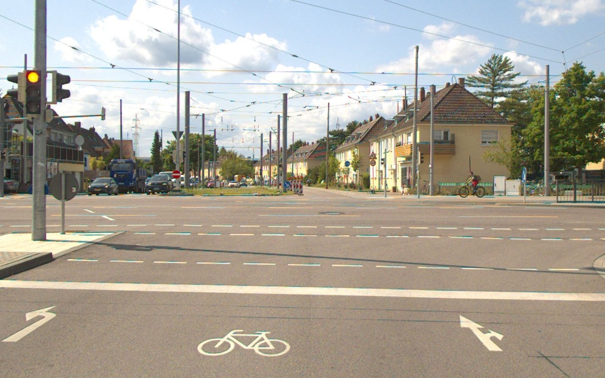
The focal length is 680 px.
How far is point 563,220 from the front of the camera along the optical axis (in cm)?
1862

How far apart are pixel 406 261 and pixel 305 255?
176cm

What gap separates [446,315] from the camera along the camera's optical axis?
725 cm

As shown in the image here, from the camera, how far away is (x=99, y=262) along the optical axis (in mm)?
10844

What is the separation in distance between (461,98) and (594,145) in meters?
17.8

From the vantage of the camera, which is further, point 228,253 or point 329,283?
point 228,253

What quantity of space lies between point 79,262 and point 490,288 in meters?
6.26

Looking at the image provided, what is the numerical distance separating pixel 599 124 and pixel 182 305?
46.7m

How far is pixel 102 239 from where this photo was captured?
1383 cm

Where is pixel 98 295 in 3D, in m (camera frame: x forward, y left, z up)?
(8.23, 2.40, -1.20)

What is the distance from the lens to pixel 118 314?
7184mm

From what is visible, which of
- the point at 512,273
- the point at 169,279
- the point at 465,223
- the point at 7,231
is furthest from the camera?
the point at 465,223

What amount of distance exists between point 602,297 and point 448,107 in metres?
56.8

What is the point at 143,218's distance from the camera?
19401 mm

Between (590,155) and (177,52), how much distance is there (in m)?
30.7

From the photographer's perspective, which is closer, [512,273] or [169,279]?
[169,279]

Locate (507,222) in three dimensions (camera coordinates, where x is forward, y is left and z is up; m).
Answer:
(18.18, -5.58, -0.88)

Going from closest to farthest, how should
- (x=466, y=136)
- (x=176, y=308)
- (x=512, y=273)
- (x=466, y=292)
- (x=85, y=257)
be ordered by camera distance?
(x=176, y=308)
(x=466, y=292)
(x=512, y=273)
(x=85, y=257)
(x=466, y=136)

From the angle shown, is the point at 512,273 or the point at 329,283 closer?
the point at 329,283

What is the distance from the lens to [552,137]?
49350 mm

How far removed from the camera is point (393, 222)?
59.2 feet

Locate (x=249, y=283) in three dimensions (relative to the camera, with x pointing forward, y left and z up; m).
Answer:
(9.23, 0.70, -1.21)

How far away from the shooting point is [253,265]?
1077cm
